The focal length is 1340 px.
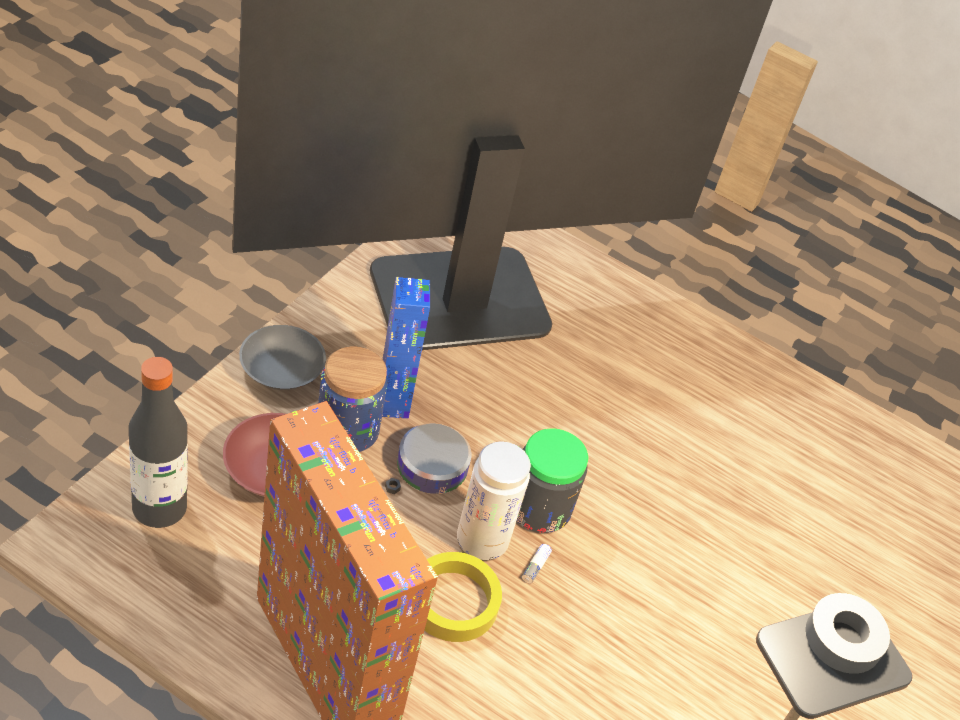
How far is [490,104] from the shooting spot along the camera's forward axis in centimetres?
154.8

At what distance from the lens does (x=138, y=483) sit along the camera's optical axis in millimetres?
1424

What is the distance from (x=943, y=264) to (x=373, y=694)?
2.568 meters

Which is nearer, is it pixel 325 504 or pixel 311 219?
pixel 325 504

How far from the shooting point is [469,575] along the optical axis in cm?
149.4

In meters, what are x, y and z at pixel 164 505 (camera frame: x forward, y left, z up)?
(1.446, 0.341, -0.157)

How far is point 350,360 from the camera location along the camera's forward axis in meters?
1.532

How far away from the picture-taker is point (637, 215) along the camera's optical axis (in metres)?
1.761

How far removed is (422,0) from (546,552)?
62.2cm

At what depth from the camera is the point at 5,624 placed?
2.309 m

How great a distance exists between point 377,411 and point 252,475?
161 millimetres

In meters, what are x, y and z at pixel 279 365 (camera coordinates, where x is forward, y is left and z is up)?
(1.656, 0.248, -0.007)

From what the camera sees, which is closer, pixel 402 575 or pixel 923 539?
pixel 402 575

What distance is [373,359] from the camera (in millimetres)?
1539

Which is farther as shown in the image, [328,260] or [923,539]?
[328,260]

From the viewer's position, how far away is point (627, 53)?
5.082 ft

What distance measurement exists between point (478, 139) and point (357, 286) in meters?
0.304
